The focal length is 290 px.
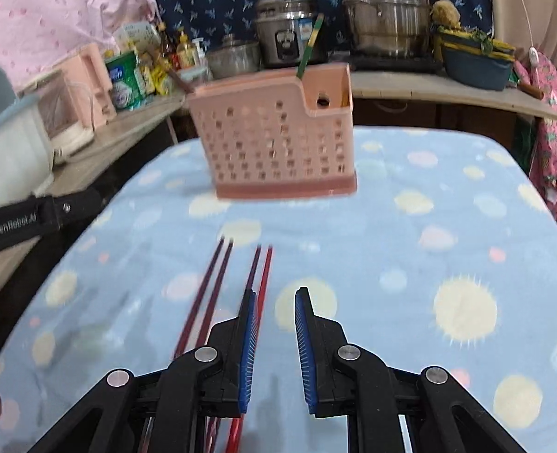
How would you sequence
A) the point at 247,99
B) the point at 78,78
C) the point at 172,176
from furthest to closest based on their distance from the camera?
the point at 78,78 → the point at 172,176 → the point at 247,99

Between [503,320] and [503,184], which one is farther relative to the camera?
[503,184]

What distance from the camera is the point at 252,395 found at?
180 millimetres

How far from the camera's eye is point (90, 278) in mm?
300

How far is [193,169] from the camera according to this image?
0.461 m

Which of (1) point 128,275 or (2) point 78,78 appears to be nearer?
(1) point 128,275

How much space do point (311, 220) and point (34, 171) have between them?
1.565ft

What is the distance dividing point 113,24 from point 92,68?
49.6 cm

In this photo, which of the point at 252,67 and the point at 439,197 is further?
the point at 252,67

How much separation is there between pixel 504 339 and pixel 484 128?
0.729 meters

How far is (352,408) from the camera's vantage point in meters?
0.064

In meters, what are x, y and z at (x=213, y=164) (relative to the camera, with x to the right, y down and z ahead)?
(-0.082, -0.078, 0.351)

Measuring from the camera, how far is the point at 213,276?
10.77 inches

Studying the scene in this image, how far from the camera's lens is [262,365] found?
0.650 feet

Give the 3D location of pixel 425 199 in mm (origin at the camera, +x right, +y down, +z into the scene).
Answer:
(172, -32, 305)

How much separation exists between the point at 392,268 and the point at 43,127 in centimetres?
59.4

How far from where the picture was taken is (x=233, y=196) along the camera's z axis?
375 millimetres

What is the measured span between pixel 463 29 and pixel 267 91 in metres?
0.891

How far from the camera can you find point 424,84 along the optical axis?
0.593 meters

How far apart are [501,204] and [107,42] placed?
1281 mm

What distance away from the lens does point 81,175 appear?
0.410m

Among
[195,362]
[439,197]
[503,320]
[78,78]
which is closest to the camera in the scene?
[195,362]

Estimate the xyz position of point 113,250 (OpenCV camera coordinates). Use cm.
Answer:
(-21.8, 3.1, 33.5)
